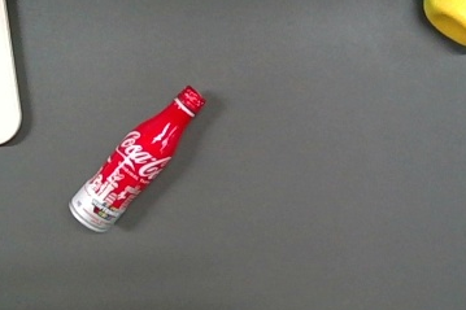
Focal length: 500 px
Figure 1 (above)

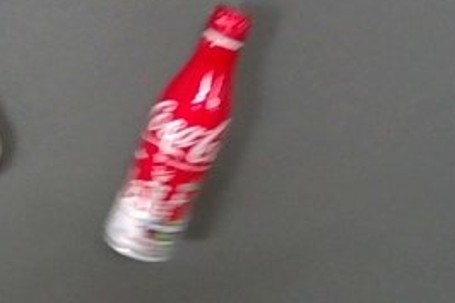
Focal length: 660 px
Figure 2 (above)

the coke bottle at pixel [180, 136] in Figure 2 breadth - 5.2 cm.
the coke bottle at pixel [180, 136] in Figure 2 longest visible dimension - 18.9 cm.
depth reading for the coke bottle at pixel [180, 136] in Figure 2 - 43.2 cm.
